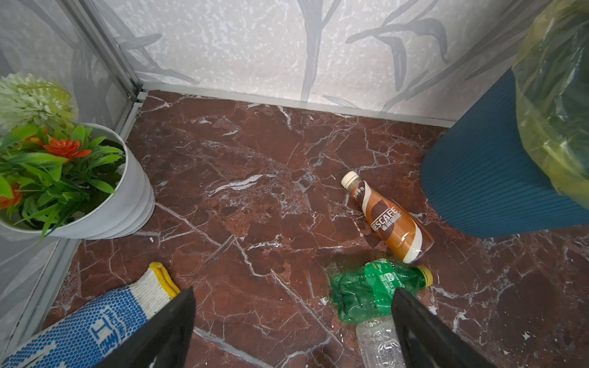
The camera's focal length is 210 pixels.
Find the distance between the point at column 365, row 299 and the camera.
27.9 cm
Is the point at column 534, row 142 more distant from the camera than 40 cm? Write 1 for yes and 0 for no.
0
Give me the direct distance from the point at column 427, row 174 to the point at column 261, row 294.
37.3 cm
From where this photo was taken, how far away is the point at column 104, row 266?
29.9 cm
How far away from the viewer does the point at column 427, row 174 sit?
41.1 cm
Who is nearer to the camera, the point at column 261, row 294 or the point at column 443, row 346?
the point at column 443, row 346
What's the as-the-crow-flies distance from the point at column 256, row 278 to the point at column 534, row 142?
38.1 cm
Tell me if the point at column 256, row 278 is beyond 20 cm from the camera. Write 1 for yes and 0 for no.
1
